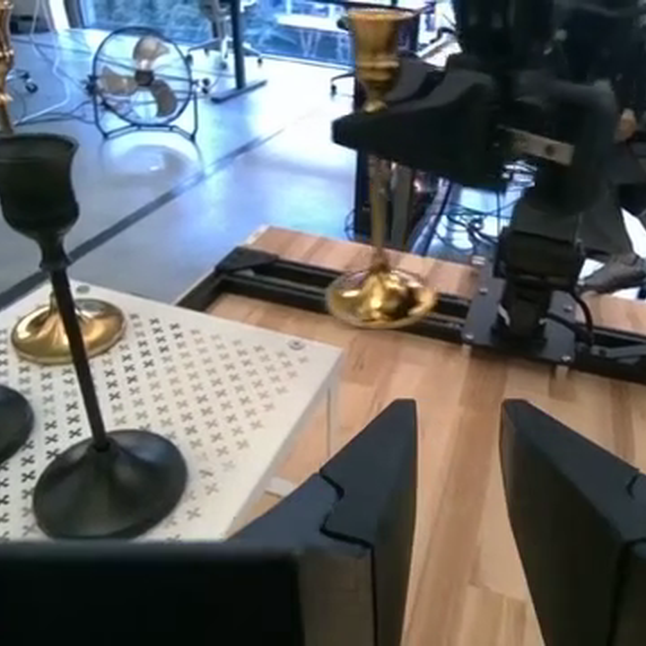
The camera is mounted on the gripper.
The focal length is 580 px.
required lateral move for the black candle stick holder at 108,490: left
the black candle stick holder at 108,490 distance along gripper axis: 13 cm
